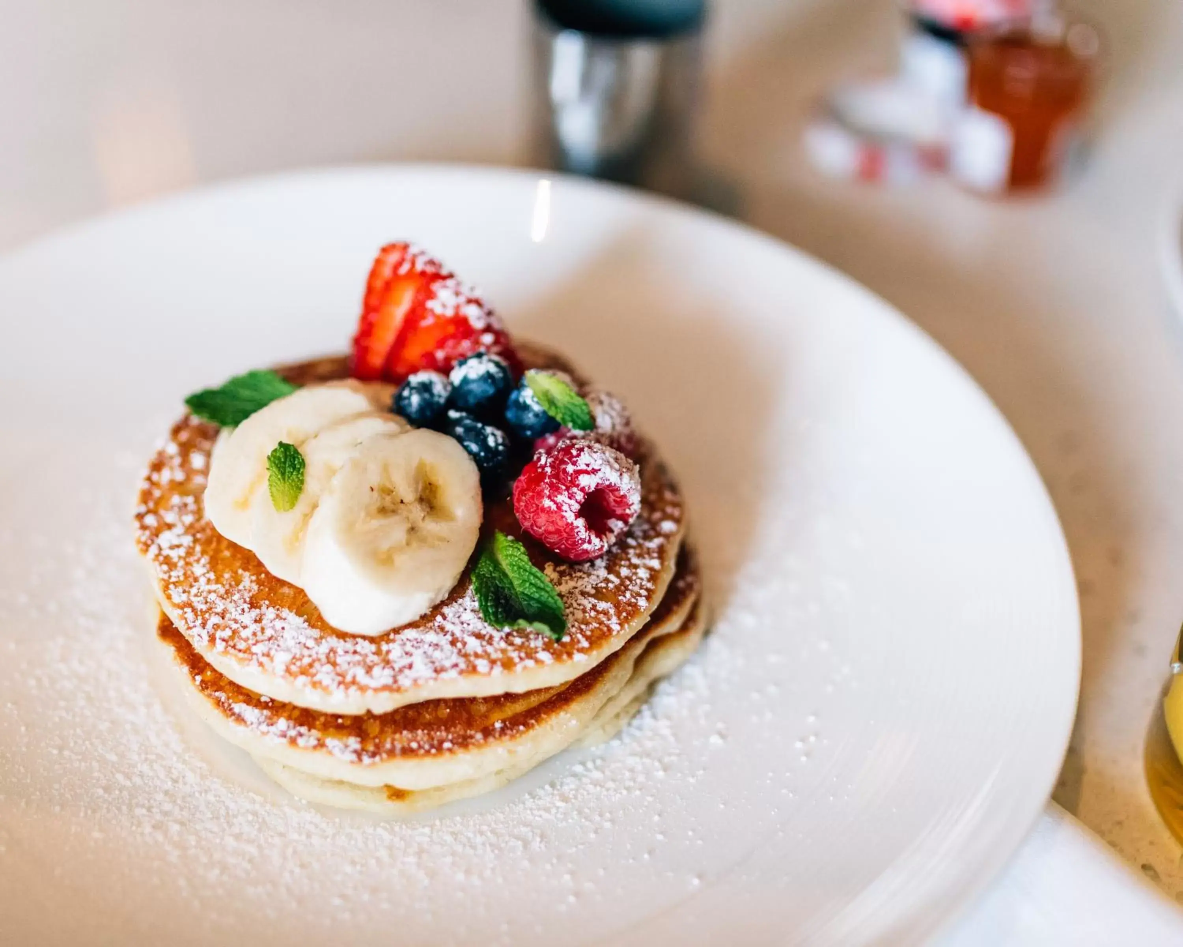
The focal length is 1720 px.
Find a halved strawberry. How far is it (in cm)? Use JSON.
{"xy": [421, 319], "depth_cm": 34.4}
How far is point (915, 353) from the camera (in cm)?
38.3
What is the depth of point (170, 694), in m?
0.33
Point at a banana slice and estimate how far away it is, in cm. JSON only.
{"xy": [393, 530], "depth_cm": 30.6}
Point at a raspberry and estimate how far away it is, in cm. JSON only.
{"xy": [577, 497], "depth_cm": 30.9}
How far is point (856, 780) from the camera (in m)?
0.31
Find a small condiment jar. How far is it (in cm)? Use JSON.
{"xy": [1022, 105], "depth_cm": 47.0}
